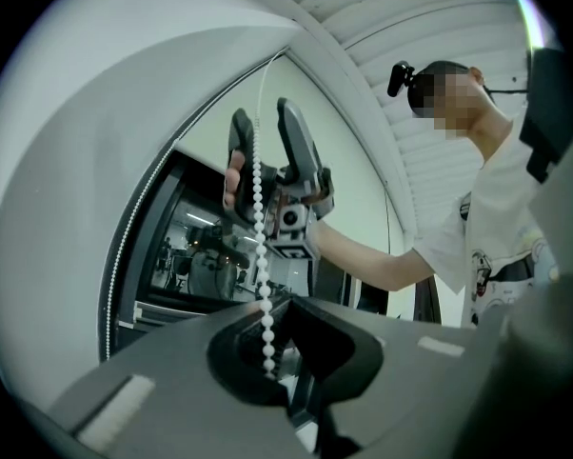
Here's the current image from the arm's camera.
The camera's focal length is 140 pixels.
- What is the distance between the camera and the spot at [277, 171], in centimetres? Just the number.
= 19.1
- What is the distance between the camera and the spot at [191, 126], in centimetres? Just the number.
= 23.1
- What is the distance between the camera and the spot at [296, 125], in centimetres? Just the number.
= 11.6
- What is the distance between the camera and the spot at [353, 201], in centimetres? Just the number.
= 72.5
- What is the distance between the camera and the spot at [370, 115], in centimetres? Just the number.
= 91.1
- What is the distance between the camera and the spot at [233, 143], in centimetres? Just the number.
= 12.4
